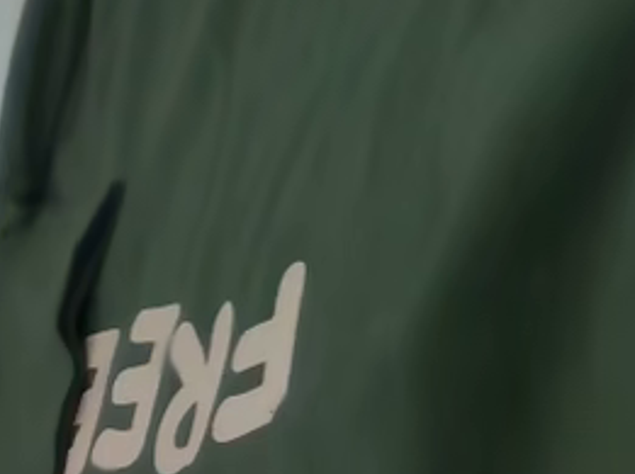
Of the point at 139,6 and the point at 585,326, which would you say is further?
the point at 139,6

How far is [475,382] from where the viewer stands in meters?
0.30

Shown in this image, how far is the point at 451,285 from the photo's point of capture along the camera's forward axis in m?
0.31

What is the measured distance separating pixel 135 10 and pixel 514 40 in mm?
281

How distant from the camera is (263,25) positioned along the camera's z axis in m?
0.48

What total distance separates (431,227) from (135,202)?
20.7 centimetres

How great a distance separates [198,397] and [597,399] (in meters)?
0.16

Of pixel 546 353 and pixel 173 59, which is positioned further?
pixel 173 59

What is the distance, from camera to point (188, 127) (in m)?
0.50

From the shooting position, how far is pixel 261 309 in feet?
1.32

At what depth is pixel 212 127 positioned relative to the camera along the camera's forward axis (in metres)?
0.49

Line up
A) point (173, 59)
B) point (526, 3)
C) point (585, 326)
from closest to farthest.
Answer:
point (585, 326) → point (526, 3) → point (173, 59)

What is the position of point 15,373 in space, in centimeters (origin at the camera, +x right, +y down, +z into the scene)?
(-10.5, 4.8, 52.2)

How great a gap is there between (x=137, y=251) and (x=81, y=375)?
0.04 meters

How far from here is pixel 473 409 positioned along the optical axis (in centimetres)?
29.7

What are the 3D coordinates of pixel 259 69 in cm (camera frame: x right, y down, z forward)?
(-1.8, -5.3, 47.2)

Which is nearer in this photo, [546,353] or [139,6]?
[546,353]

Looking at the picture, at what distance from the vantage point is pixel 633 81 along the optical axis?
0.989 feet

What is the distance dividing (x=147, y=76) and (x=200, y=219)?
9.6 cm

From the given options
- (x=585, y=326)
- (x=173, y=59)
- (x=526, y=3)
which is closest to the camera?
(x=585, y=326)

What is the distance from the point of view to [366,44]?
0.41 m

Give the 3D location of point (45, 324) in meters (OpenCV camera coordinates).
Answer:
(-0.094, 0.030, 0.515)

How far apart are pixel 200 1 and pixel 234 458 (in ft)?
0.67
